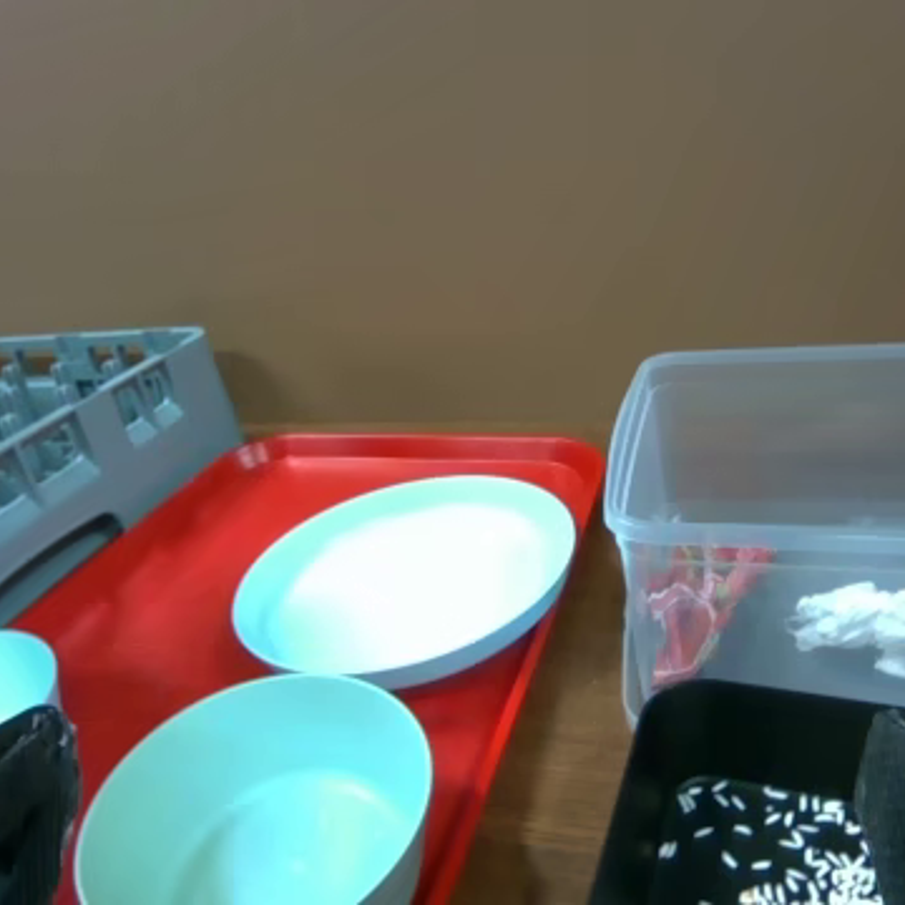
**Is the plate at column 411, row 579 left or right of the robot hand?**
Left

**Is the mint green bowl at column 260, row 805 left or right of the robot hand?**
Left

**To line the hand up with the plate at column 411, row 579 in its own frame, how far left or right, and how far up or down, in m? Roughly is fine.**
0.03 meters to the left and 0.19 meters down

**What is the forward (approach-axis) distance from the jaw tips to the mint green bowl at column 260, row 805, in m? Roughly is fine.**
0.16 meters

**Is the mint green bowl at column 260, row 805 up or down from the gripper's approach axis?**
Down

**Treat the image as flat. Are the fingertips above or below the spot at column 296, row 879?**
Above

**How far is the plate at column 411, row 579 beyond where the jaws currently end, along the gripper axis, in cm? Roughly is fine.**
32 centimeters

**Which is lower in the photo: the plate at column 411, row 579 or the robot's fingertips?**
The robot's fingertips

